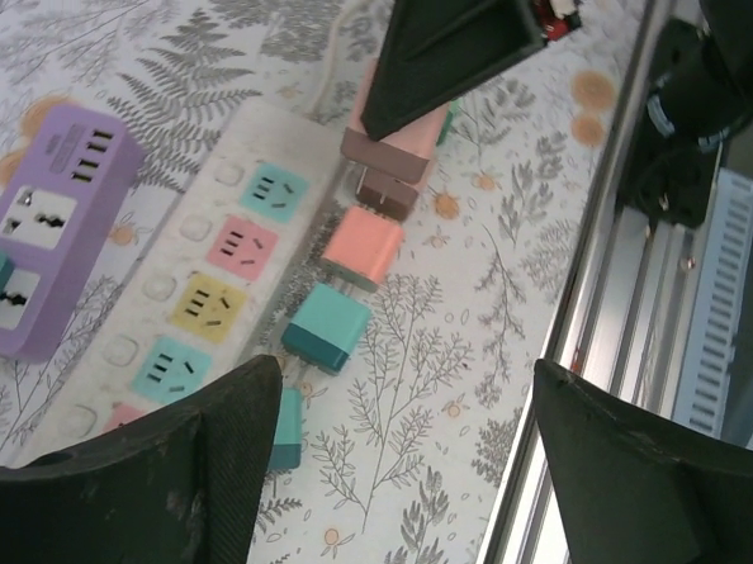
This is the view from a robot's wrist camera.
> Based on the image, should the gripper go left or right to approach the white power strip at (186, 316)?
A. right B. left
B. left
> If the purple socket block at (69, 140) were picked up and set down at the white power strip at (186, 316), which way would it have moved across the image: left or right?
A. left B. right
B. right
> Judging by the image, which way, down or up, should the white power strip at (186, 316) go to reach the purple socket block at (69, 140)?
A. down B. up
B. up
